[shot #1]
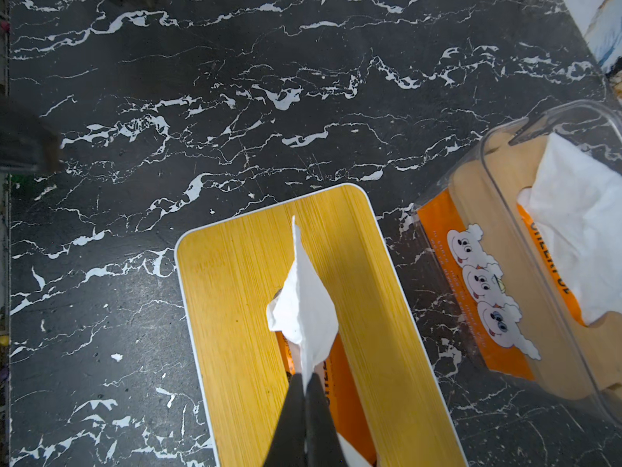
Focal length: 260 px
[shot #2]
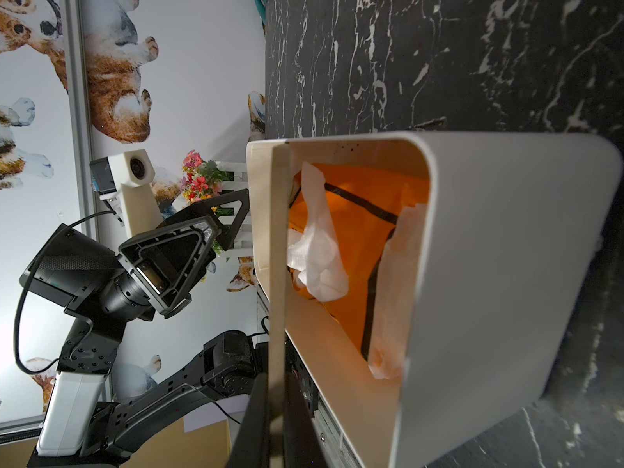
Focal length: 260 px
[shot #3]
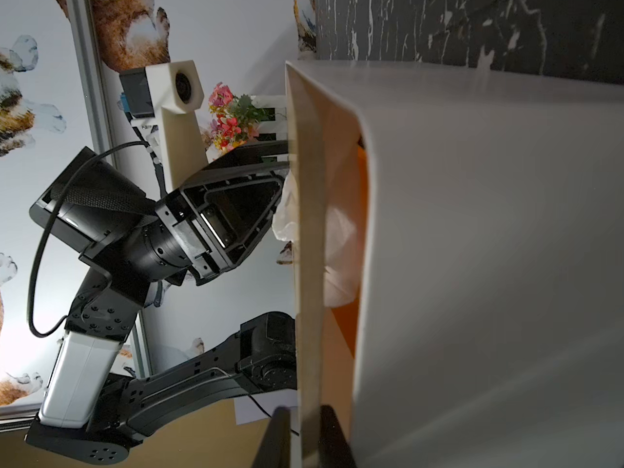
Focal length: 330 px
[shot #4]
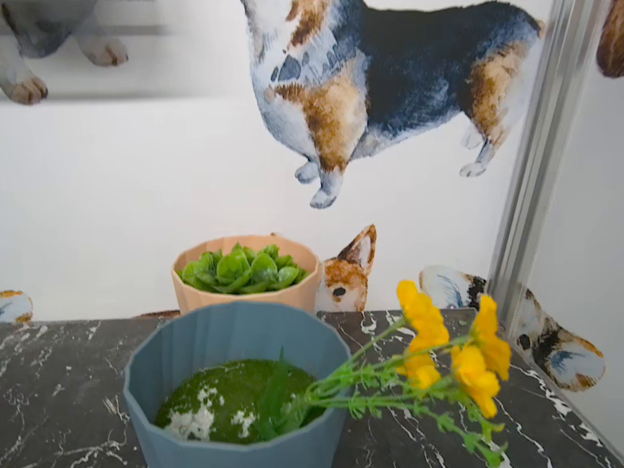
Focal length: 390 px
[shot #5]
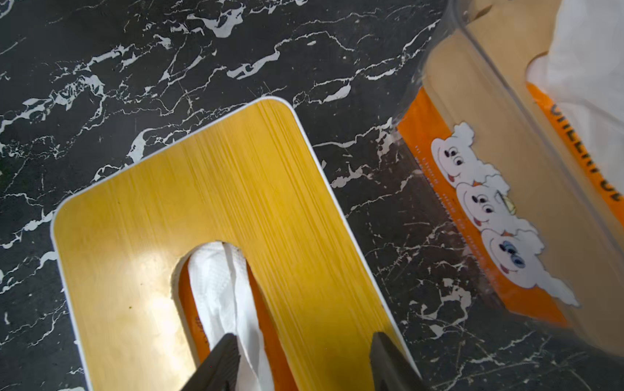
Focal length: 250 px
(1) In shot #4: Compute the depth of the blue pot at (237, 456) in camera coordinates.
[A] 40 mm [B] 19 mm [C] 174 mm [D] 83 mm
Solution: [C]
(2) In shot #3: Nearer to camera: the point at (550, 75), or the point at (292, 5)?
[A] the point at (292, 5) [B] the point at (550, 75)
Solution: [B]
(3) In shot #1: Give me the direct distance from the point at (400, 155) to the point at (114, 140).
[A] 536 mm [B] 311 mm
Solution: [B]
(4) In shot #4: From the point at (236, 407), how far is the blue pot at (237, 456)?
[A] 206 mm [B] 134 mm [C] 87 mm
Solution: [C]
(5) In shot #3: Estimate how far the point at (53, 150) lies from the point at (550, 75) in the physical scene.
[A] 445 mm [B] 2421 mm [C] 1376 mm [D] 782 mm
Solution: [D]
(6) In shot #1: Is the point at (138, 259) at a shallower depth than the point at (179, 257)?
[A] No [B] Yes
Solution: [A]
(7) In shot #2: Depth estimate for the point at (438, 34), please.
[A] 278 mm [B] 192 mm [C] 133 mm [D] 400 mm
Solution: [B]
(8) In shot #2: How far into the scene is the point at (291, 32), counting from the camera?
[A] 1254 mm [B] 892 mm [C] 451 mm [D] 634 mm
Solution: [C]
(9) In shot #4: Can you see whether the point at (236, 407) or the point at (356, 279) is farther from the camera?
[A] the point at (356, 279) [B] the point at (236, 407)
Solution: [A]
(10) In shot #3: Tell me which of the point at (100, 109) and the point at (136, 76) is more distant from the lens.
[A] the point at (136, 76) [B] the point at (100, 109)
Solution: [B]
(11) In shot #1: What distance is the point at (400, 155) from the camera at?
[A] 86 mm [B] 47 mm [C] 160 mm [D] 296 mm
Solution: [D]
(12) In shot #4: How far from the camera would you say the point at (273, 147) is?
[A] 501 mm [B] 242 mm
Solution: [A]
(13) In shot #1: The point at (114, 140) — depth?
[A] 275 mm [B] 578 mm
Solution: [A]
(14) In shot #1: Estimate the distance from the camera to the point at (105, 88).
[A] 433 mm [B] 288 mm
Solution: [B]
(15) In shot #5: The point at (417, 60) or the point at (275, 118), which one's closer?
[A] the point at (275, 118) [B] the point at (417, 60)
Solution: [A]
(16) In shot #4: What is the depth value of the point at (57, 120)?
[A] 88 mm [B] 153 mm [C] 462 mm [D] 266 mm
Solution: [C]
